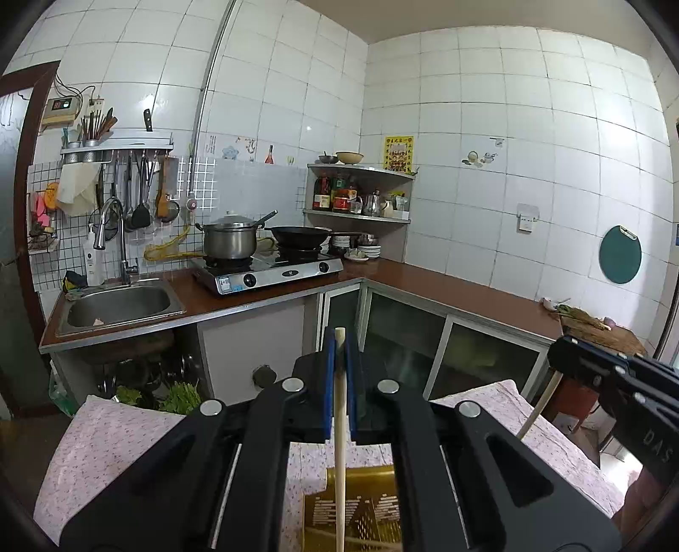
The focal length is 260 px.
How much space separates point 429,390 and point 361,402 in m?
1.394

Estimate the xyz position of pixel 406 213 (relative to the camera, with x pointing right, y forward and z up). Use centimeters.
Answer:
(47.7, 179.1, 40.7)

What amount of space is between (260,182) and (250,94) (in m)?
0.569

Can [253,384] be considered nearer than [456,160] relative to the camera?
Yes

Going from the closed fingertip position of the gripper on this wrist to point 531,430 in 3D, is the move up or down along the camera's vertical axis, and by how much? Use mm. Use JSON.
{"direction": "down", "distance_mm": 324}

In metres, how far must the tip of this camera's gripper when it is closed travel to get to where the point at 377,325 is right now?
1.397

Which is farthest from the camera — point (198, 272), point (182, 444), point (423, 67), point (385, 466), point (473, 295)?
point (423, 67)

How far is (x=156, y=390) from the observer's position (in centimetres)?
96.6

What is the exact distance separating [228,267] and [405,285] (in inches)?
35.48

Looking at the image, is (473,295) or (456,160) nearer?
(473,295)

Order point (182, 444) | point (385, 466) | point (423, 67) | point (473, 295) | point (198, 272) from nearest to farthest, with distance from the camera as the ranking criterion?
1. point (182, 444)
2. point (385, 466)
3. point (198, 272)
4. point (473, 295)
5. point (423, 67)

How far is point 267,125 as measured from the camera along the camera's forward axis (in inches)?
54.32

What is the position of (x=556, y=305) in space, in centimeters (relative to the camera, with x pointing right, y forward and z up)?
(122.6, 109.6, -19.2)

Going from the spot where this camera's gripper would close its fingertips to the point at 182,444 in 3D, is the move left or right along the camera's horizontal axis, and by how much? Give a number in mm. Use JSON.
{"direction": "left", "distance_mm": 42}

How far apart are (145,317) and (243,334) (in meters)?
0.423

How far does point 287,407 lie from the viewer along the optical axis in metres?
0.071

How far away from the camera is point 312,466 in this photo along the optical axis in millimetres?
341

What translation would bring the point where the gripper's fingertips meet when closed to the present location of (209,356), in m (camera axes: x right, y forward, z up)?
(-0.493, 0.744, -0.292)

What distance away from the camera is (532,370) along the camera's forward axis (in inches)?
33.66

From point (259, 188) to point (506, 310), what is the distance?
5.012ft

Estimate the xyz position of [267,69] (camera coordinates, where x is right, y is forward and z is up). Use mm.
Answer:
(-451, 1232, 1260)

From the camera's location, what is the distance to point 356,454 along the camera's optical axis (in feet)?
1.235

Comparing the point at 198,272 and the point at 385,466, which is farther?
the point at 198,272

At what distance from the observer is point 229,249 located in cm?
102.7

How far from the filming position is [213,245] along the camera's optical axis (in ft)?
3.324

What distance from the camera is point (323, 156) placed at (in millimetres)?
1665

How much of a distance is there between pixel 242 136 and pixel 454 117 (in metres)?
1.396
